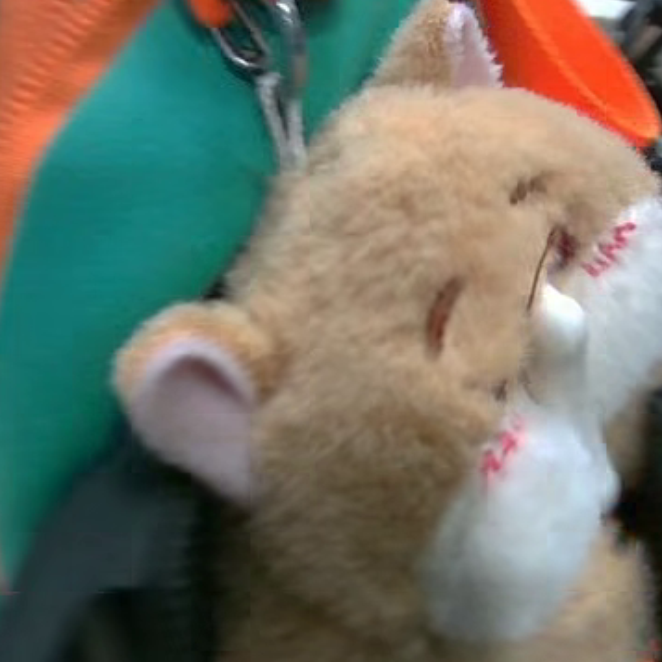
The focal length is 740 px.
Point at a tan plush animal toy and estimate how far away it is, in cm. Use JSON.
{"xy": [460, 438], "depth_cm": 6.6}
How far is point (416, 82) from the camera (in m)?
0.084
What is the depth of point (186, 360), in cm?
6.3
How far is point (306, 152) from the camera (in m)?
0.079
